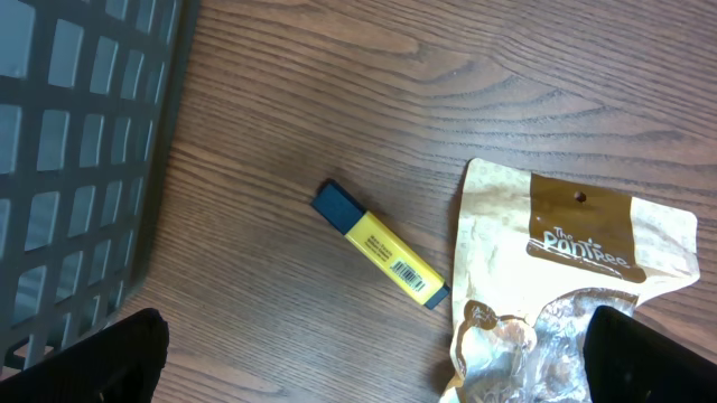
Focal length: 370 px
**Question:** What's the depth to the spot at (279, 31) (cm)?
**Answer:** Estimated at 25.5 cm.

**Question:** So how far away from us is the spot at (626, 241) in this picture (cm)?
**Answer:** It's about 23.1 cm away.

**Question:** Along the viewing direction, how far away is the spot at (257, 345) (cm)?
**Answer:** Approximately 29.0 cm.

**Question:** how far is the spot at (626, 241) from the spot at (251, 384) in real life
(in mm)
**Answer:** That's roughly 295 mm.

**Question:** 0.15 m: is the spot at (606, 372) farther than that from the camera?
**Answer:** No

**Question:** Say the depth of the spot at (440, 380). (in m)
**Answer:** Looks like 0.280 m.

